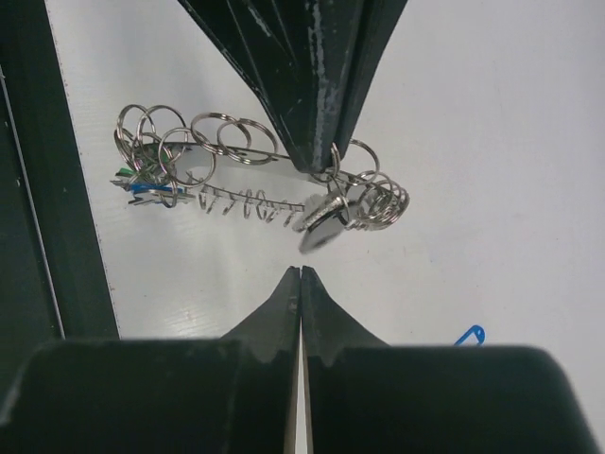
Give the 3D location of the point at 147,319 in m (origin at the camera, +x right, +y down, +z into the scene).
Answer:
(-0.119, 0.067, 0.281)

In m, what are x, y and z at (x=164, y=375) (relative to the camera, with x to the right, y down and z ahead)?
(-0.012, 0.012, 0.032)

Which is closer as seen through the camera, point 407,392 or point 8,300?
point 407,392

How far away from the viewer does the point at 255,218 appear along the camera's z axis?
1.034 feet

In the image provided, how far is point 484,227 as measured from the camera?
419mm

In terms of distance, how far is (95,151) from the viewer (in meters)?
0.269

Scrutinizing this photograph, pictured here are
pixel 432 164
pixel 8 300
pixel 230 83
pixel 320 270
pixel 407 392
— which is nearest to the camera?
pixel 407 392

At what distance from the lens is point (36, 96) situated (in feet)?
0.840

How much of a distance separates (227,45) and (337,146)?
0.044 meters

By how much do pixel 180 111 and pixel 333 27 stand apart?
0.799 ft

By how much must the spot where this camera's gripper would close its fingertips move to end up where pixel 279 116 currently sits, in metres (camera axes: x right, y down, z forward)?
(-0.006, -0.053, -0.036)

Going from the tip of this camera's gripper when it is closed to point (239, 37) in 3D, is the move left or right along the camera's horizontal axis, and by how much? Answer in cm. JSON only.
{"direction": "left", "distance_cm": 1.7}

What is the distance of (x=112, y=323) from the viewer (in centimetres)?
27.2

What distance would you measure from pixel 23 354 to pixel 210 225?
0.503 ft

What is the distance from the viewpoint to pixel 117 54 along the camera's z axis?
27.6 centimetres

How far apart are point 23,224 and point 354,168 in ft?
0.881

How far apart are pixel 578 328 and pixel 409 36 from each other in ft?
1.406

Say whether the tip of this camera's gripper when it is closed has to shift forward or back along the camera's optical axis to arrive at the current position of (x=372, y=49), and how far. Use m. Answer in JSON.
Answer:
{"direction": "back", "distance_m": 0.056}

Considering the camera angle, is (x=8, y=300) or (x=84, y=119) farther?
(x=84, y=119)

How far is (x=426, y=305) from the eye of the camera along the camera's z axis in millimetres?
385

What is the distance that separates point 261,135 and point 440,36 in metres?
0.242

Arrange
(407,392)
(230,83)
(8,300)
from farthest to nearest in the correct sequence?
(230,83)
(8,300)
(407,392)

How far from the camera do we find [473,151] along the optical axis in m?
0.414

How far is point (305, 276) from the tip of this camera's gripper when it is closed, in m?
0.015

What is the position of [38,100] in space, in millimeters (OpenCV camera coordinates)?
(-186, -92, 256)

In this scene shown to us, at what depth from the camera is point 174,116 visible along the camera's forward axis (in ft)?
0.954
